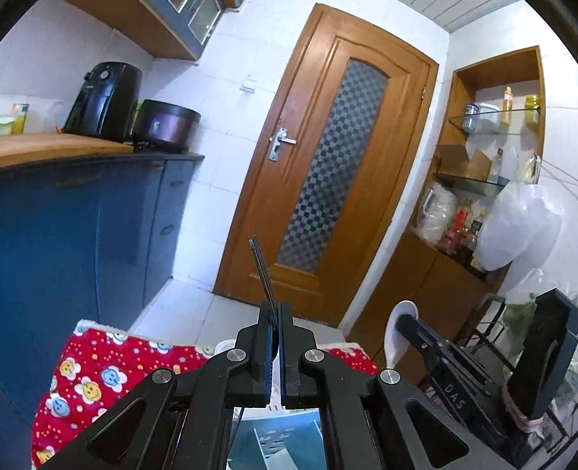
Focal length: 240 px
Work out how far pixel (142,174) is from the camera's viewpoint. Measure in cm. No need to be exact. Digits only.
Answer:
67
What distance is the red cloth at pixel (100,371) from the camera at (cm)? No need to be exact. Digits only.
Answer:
21
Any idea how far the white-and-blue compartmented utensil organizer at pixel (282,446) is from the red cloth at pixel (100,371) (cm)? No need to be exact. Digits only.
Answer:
26
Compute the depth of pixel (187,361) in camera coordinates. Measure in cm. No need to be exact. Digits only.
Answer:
30
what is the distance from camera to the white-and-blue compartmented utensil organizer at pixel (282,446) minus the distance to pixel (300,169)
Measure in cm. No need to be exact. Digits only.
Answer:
-104
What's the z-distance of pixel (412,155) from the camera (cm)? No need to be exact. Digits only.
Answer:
124
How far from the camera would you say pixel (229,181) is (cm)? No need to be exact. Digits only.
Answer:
125
